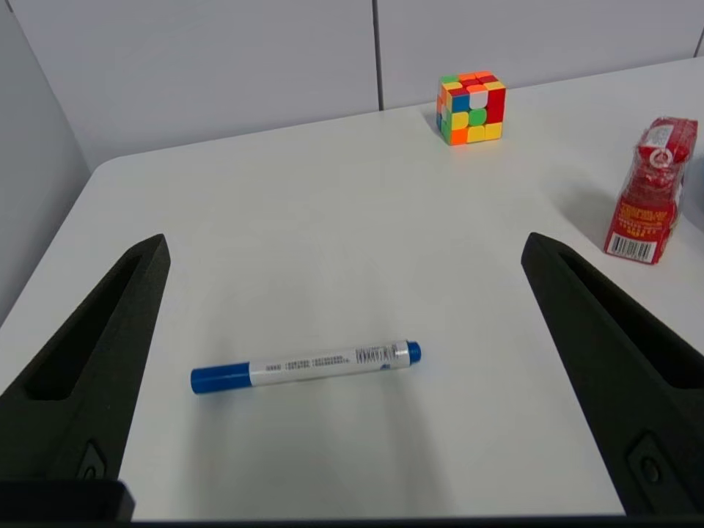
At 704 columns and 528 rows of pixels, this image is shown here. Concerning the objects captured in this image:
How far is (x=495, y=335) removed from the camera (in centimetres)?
31.2

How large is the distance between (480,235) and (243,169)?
27.8cm

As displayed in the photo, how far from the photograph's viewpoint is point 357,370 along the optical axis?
11.52 inches

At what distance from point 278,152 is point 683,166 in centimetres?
38.9

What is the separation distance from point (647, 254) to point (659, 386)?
0.310 metres

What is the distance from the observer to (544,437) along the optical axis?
0.838 feet

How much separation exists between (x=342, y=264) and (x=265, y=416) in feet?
0.477

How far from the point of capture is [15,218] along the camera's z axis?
16.86 inches

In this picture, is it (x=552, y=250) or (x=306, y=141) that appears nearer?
(x=552, y=250)

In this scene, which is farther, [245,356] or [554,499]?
[245,356]

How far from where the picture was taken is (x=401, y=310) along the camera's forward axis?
33.7cm

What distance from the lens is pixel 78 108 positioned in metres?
0.567

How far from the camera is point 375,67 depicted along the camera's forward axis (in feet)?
1.927

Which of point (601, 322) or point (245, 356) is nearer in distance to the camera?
point (601, 322)

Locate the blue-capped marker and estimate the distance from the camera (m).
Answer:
(306, 364), 0.290 m

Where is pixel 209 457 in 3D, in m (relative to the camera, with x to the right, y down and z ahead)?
(-0.081, 0.110, 0.261)

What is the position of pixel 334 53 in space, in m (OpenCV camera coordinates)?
(-0.022, -0.253, 0.570)

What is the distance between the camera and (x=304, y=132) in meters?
0.592

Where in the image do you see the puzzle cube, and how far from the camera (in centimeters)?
(472,107), 49.5 centimeters
